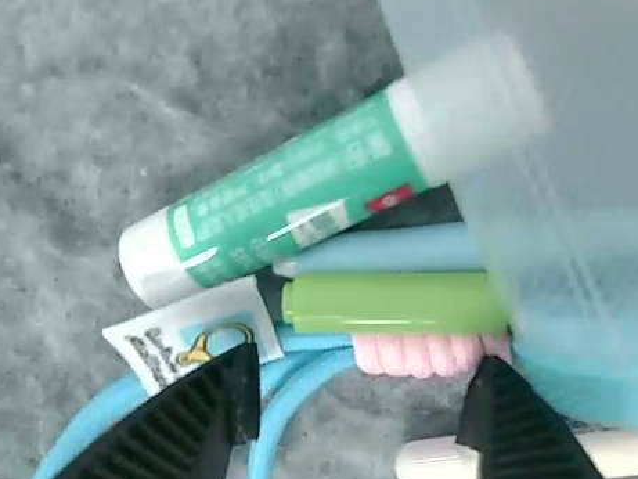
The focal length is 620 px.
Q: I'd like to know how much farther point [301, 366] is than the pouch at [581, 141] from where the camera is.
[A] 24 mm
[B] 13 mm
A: [A]
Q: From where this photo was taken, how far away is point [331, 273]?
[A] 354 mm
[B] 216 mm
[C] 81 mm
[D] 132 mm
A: [D]
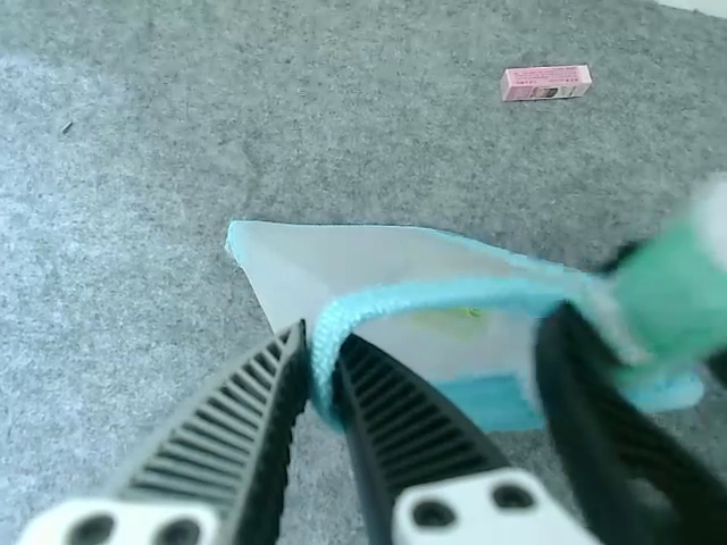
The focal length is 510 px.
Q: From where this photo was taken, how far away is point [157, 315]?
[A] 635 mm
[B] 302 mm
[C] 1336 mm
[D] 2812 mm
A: [B]
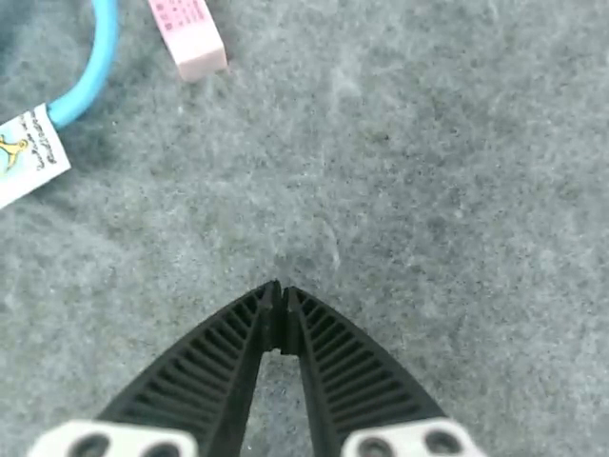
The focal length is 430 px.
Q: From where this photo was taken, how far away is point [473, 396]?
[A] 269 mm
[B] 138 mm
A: [B]
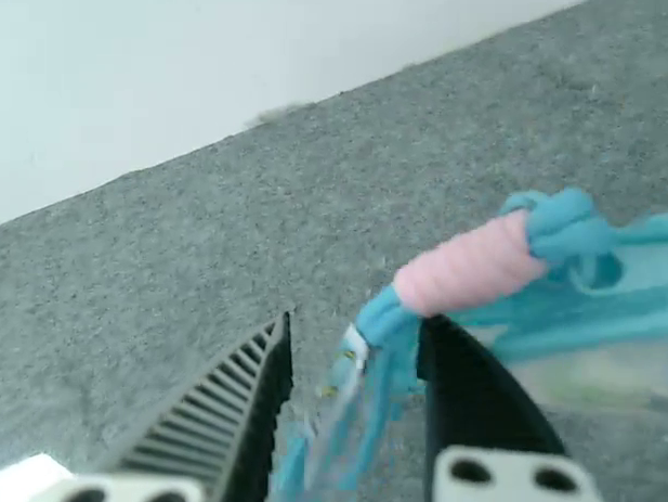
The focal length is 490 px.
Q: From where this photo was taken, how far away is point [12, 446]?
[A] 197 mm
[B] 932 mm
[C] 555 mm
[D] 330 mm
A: [D]
